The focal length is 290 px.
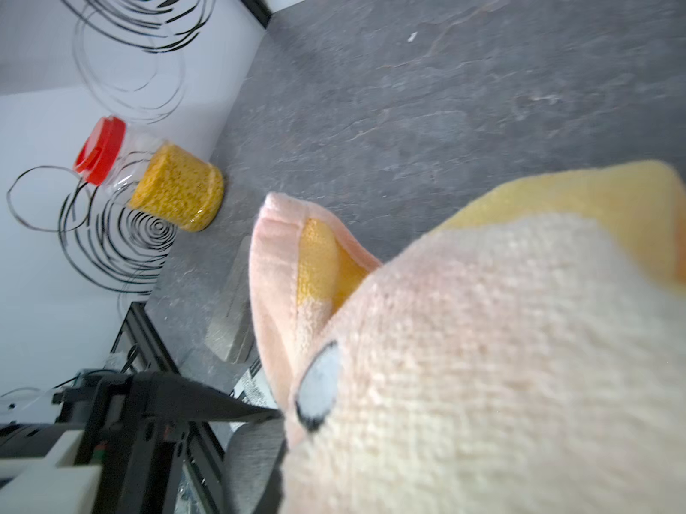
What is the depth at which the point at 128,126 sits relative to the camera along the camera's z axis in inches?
17.38

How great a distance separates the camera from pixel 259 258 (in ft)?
0.31

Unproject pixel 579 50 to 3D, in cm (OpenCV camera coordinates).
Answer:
(20.6, -16.8, 26.2)

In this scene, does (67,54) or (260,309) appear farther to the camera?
(67,54)

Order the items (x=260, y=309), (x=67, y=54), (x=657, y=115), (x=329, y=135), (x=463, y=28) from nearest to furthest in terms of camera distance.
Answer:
1. (x=260, y=309)
2. (x=657, y=115)
3. (x=463, y=28)
4. (x=329, y=135)
5. (x=67, y=54)

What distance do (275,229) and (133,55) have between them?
2.324ft

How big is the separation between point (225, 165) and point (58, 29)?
1.104 feet

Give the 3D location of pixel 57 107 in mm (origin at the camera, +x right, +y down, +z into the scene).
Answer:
(-523, -255, 494)

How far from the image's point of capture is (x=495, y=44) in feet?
1.02

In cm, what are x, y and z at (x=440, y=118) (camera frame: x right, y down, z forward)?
(10.6, -14.3, 32.4)

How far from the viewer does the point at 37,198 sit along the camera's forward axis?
0.51 metres

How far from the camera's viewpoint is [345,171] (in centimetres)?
38.5

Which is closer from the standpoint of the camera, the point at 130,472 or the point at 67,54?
the point at 130,472

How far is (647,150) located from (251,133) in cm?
55.1

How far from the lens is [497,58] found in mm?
305

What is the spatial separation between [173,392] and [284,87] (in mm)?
534

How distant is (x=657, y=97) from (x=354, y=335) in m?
0.31

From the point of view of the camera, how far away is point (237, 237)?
0.49 metres

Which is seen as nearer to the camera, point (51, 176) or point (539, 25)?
point (539, 25)

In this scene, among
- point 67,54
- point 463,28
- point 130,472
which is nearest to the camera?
point 130,472

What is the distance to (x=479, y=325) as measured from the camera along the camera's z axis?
0.05 metres

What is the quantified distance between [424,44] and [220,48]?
1.732ft

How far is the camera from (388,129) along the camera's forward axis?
36.3 cm
